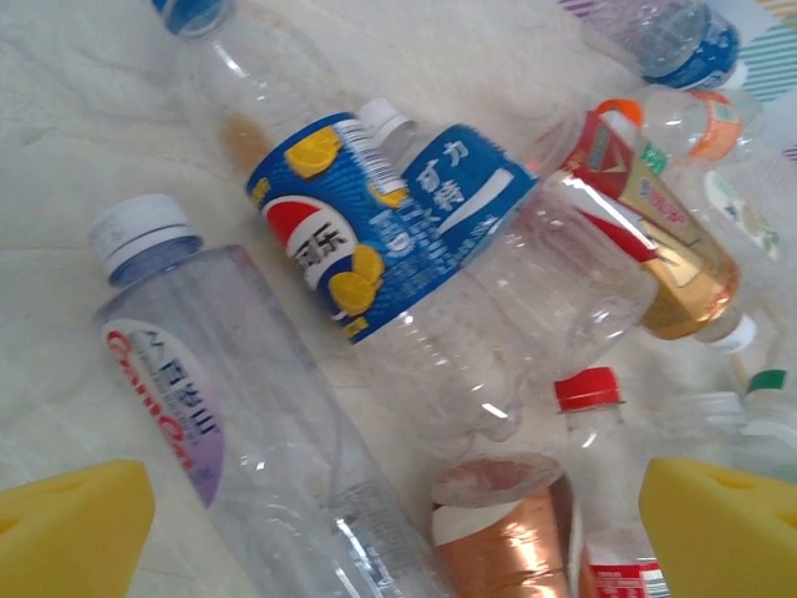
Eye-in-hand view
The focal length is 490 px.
If the gripper moved right, as seen from its wrist camera, would that carry it toward the pale purple label at (218, 417)?
no
Answer false or true: the blue label at (386, 224) is to the left of the pale purple label at (218, 417).
false
